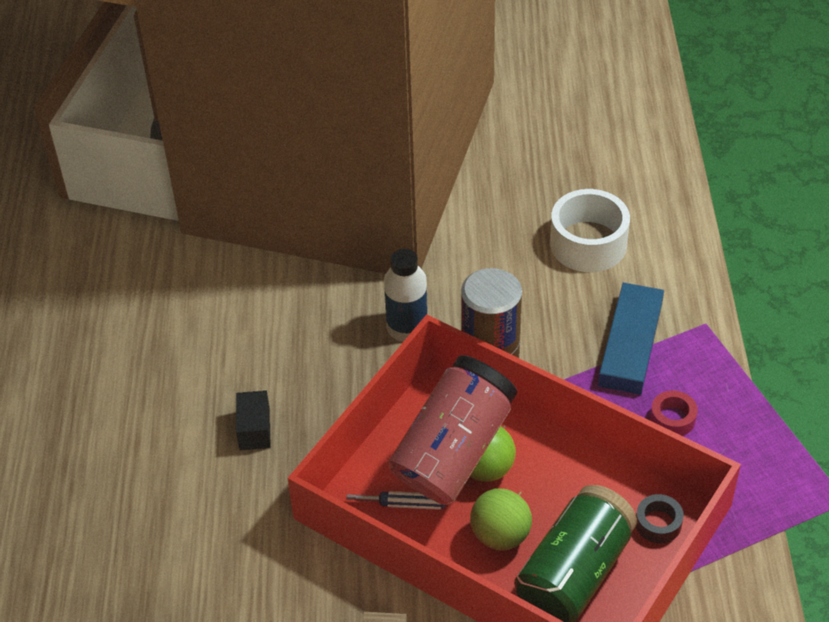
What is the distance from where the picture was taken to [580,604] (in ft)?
4.933

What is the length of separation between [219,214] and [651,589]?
68.8 centimetres

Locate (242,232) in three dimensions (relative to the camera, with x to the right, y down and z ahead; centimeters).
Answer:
(-20.8, -9.6, 188.4)

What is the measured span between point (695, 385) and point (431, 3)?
0.513 metres

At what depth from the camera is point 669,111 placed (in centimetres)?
204.3

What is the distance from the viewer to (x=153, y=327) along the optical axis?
71.61 inches

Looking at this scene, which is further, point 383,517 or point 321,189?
point 321,189

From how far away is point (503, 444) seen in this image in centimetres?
161.9

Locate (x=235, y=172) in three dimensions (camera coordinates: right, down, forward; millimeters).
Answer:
(-208, -161, 1807)

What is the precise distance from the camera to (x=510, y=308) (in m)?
1.667

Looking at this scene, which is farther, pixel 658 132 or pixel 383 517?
pixel 658 132

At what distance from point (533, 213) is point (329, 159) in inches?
12.06

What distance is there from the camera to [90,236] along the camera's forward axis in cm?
191.9

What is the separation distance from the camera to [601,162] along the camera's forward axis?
1.983 m

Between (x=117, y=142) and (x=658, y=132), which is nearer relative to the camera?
(x=117, y=142)

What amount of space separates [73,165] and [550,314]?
610 mm

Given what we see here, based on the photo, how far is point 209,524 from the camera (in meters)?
1.636
